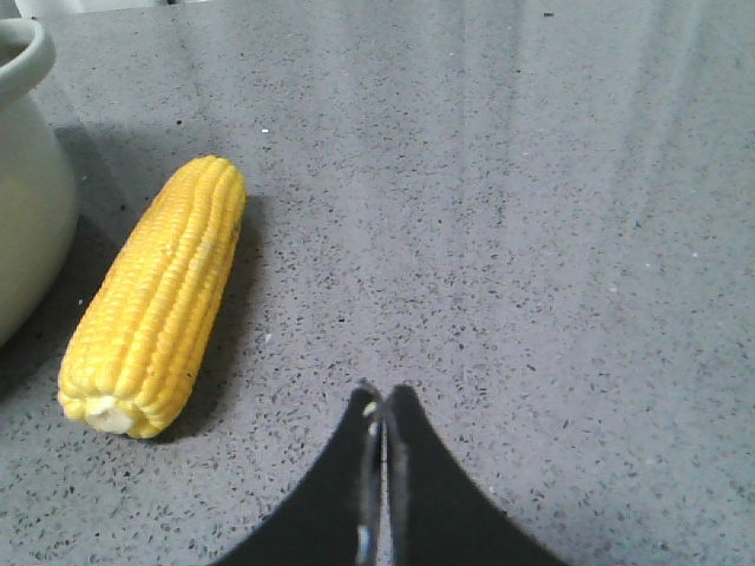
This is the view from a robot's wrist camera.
### Does reaching the corn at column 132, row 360 mean moving the hand left or right? Use a full sentence.
To grasp the corn, the jaws have to slide left.

### What depth does the camera see the corn at? Use a full sentence.
Looking through the camera, the corn is about 22 cm away.

